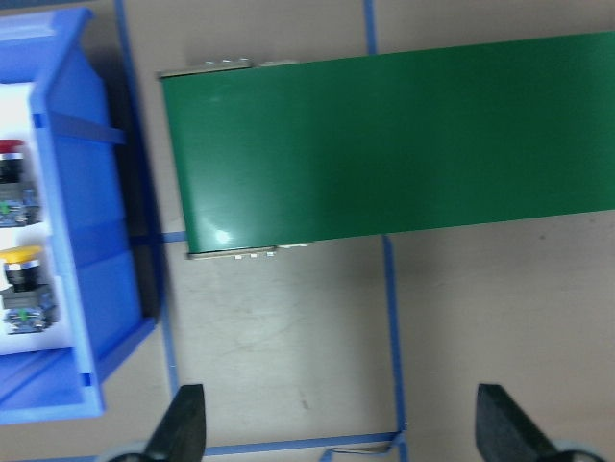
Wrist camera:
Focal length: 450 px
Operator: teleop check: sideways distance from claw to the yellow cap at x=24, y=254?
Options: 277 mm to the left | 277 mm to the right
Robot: 277 mm to the left
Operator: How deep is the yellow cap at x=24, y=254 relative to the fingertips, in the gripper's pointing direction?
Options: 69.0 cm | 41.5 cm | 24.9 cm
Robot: 24.9 cm
